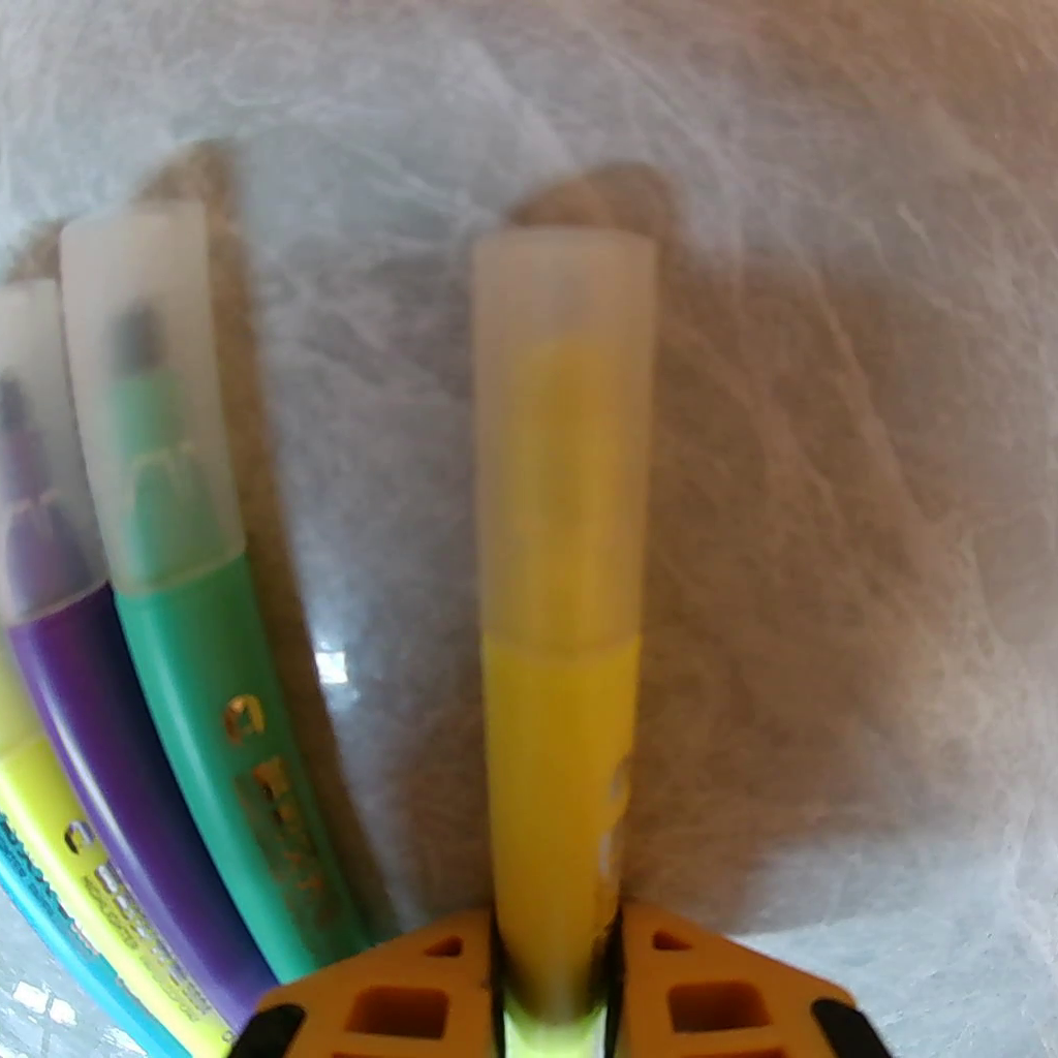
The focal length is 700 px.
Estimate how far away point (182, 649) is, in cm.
6.1
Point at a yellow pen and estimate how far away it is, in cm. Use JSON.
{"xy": [561, 299], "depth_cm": 5.0}
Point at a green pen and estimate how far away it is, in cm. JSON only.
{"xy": [139, 321], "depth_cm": 5.4}
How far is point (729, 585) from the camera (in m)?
0.070
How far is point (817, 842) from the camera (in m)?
0.084
